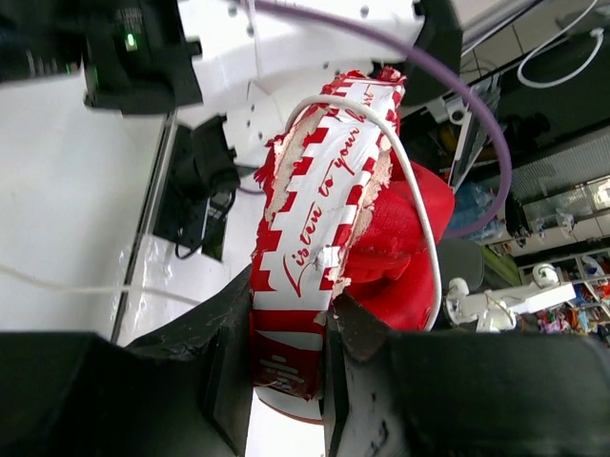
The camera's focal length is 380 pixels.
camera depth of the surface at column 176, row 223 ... 54cm
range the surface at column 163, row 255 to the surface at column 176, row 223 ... 5cm
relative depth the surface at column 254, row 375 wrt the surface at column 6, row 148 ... -30cm
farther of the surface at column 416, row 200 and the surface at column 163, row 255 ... the surface at column 163, row 255
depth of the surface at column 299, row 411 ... 12cm
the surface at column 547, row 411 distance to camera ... 3cm
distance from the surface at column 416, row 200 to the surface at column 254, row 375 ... 8cm
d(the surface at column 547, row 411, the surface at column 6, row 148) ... 53cm
